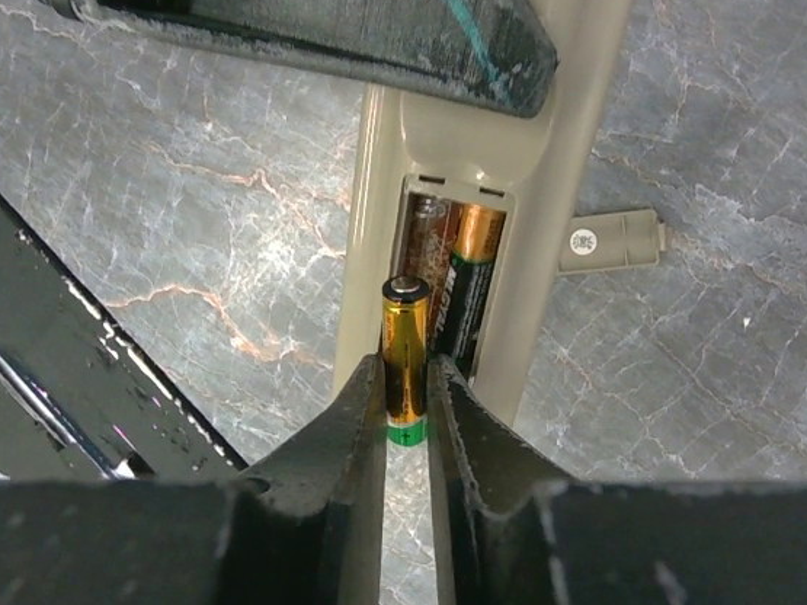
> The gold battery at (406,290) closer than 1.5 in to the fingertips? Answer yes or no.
yes
